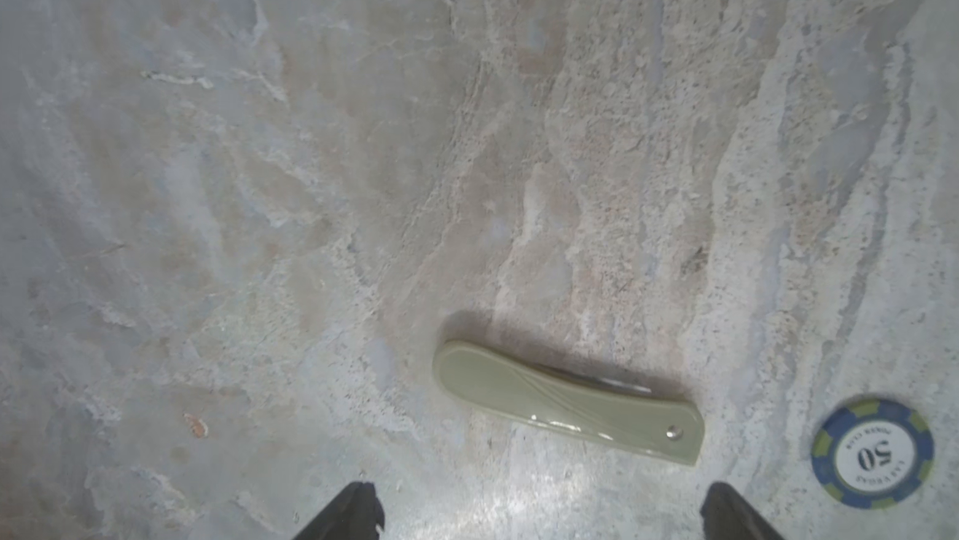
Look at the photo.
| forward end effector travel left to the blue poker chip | 0.046m. |
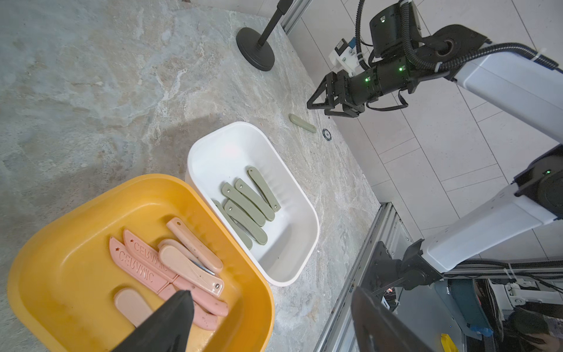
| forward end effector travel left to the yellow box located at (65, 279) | 0.074m. |
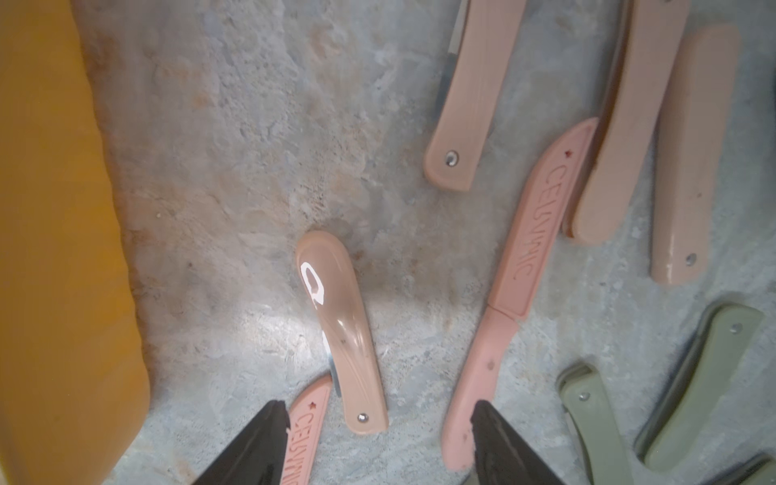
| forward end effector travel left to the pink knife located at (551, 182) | 0.058m. |
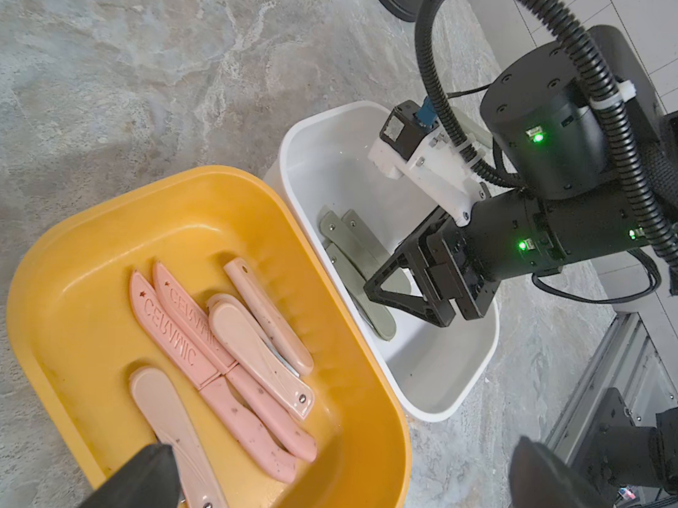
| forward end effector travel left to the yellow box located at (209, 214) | 0.205m. |
